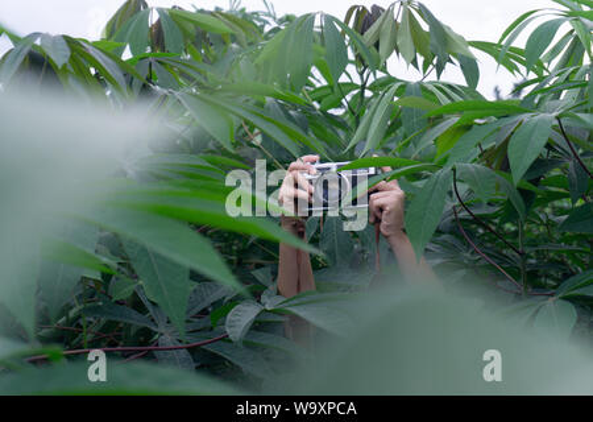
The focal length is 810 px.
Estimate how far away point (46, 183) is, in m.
0.648
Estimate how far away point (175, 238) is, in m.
0.615
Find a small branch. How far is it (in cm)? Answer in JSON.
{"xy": [135, 347], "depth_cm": 108.9}
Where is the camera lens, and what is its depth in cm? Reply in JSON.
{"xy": [331, 189], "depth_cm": 119.5}
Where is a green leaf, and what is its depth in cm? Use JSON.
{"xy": [166, 240], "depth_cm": 61.2}
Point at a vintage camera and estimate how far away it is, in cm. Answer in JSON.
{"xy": [339, 187], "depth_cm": 120.0}
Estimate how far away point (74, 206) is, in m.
0.638
